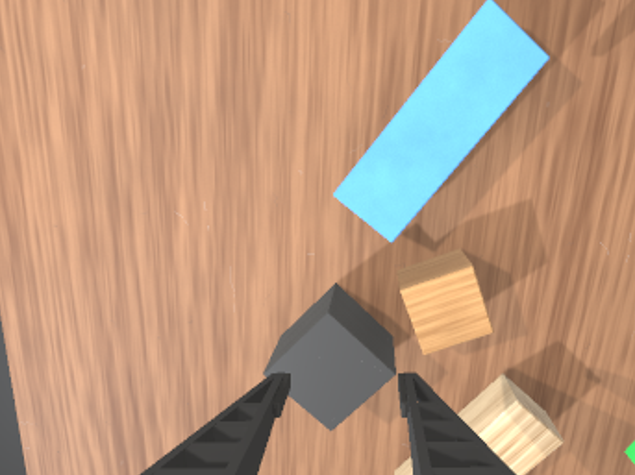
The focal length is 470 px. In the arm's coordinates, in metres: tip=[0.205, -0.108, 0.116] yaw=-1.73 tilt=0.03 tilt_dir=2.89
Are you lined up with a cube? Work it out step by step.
Cube: at (445, 302)
Where the gripper would land: (359, 261)
Offset right in the picture ≈ 0.051 m
Offset up in the picture ≈ -0.013 m
Picture right, in the arm's axes = (cos(yaw), sin(yaw)) = (cos(-1.73), sin(-1.73)) = (-0.159, -0.987)
Picture up, in the arm's axes = (-sin(yaw), cos(yaw)) = (0.987, -0.159)
Move = offset right × picture right + offset up × picture up = 0.051 × (-0.159, -0.987) + (-0.013) × (0.987, -0.159) = (-0.021, -0.048) m
New position = tip + move = (0.205, -0.108) + (-0.021, -0.048) = (0.184, -0.156) m
Distance to move = √((-0.021)² + (-0.048)²) = 0.052 m
Lined up (within 0.02 m)? 0.052 ≥ 0.02, so no
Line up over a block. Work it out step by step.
Block: at (334, 357)
Where the gripper would land: (359, 261)
Offset right in the picture ≈ -0.013 m
Offset up in the picture ≈ -0.043 m
Picture right, in the arm's axes = (cos(yaw), sin(yaw)) = (cos(-1.73), sin(-1.73)) = (-0.159, -0.987)
Picture up, in the arm's axes = (-sin(yaw), cos(yaw)) = (0.987, -0.159)
Move = offset right × picture right + offset up × picture up = -0.013 × (-0.159, -0.987) + (-0.043) × (0.987, -0.159) = (-0.040, 0.020) m
New position = tip + move = (0.205, -0.108) + (-0.040, 0.020) = (0.165, -0.088) m
Distance to move = √((-0.040)² + 0.020²) = 0.045 m
Already lined up (within 0.02 m)? 0.045 ≥ 0.02, so no
